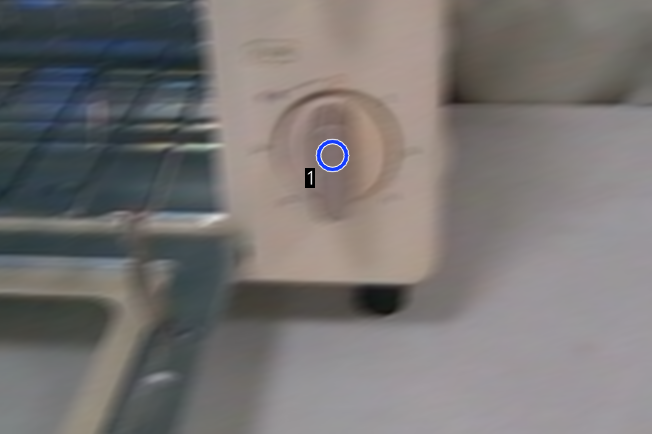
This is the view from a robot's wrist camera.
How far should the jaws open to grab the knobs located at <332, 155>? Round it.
3 cm
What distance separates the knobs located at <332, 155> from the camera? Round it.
31 cm
